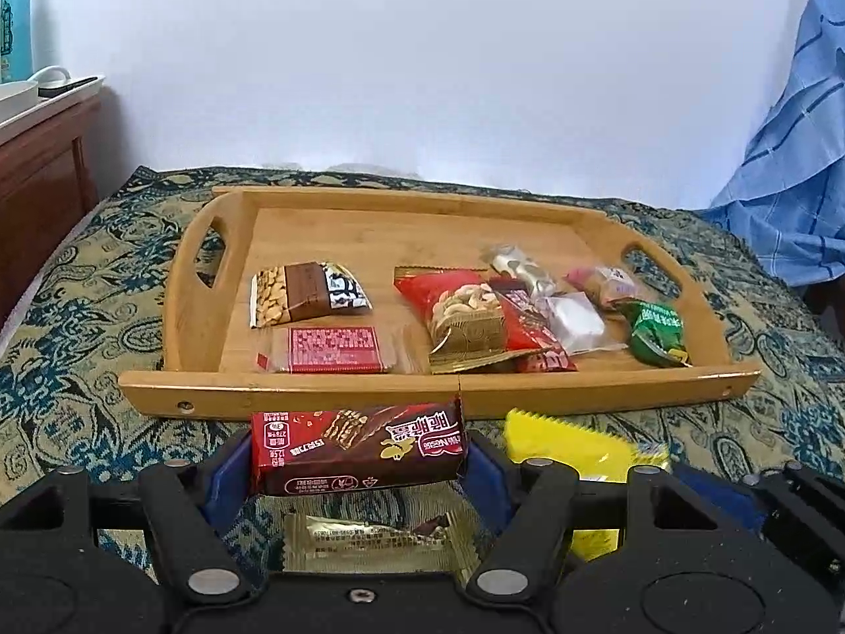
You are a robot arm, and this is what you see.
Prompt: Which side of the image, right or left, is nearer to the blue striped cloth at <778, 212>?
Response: right

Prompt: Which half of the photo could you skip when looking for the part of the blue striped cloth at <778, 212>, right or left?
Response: left

